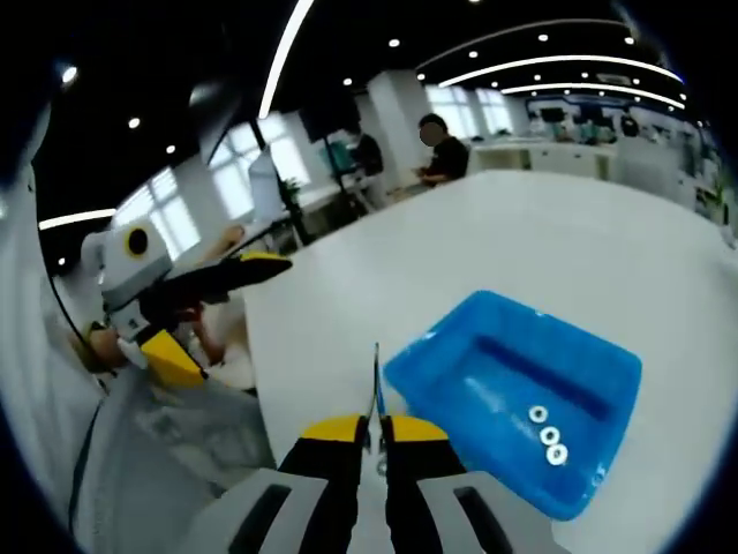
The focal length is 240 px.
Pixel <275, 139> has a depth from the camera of 309 centimeters.
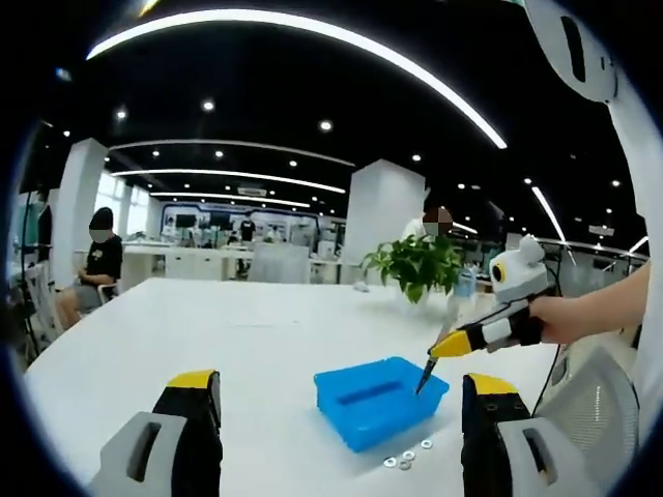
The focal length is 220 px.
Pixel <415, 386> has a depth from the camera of 31 centimeters.
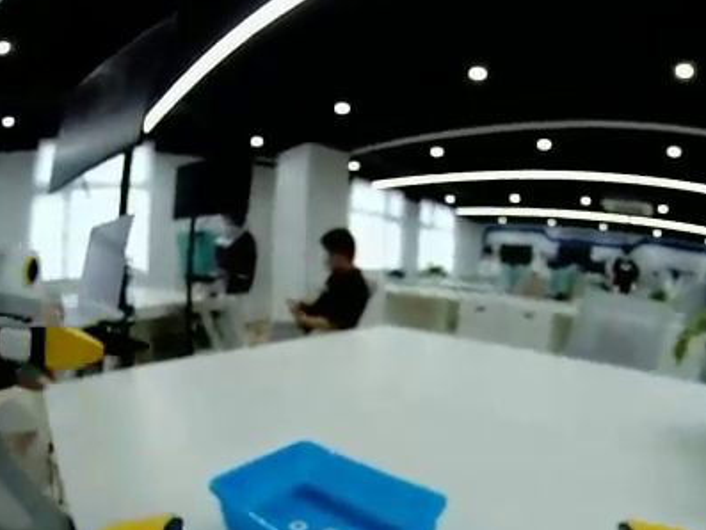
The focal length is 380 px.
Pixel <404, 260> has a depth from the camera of 547 centimeters.
